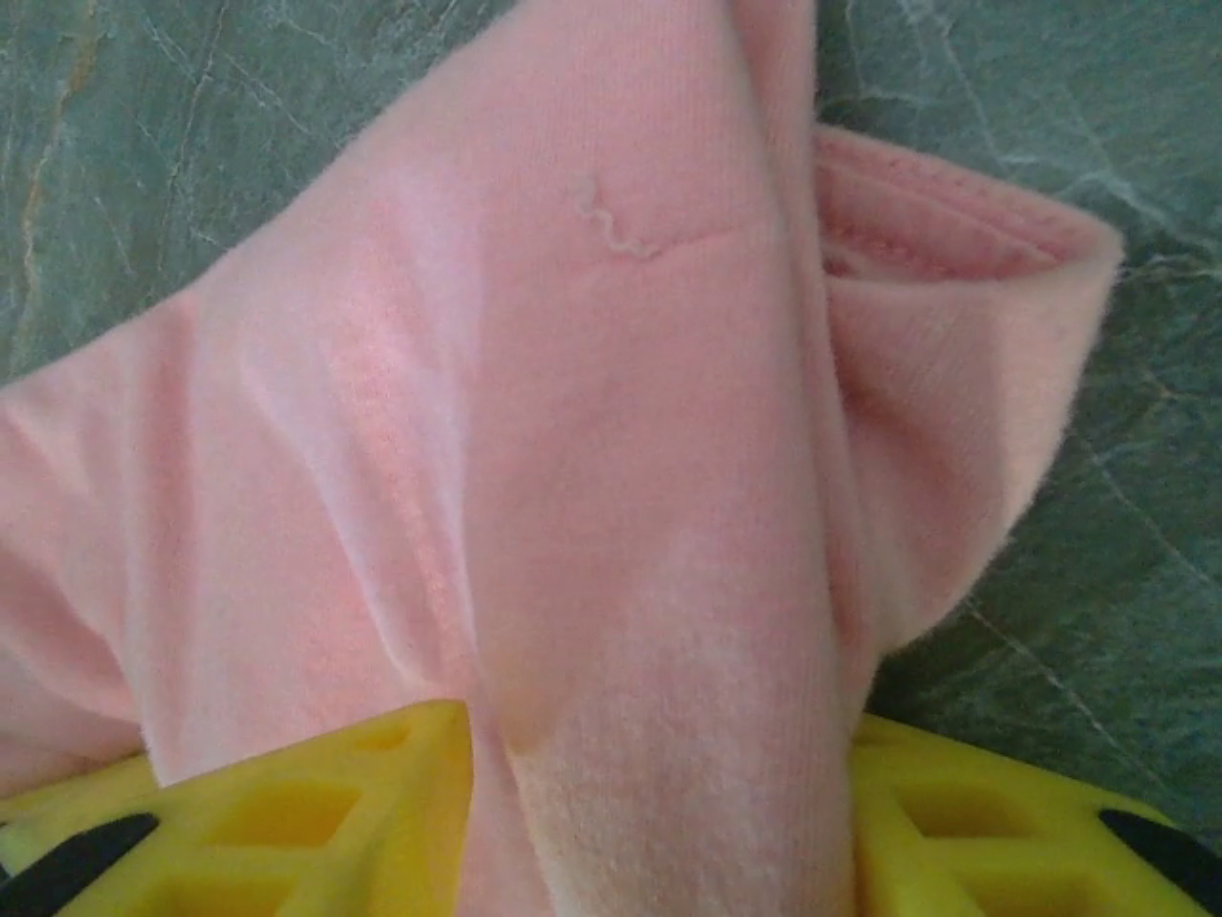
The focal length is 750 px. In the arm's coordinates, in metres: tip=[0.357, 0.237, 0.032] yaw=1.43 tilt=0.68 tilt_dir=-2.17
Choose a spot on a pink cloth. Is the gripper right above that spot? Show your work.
Pink cloth: at (621, 402)
Where the gripper would land: (621, 733)
Error right in the picture ~ 0.002 m
Error up in the picture ~ 0.042 m
Picture right, in the arm's axes = (cos(yaw), sin(yaw)) = (cos(1.43), sin(1.43)) = (0.140, 0.990)
Picture up, in the arm's axes = (-sin(yaw), cos(yaw)) = (-0.990, 0.140)
Move = error right * picture right + error up * picture up = 0.002 * (0.140, 0.990) + 0.042 * (-0.990, 0.140) = (-0.041, 0.008) m
Target = tip + move = (0.357, 0.237) + (-0.041, 0.008) = (0.316, 0.245) m
Length of the move = sqrt((-0.041)**2 + 0.008**2) = 0.042 m
Lined up (within 0.02 m)? 0.042 >= 0.02, so no
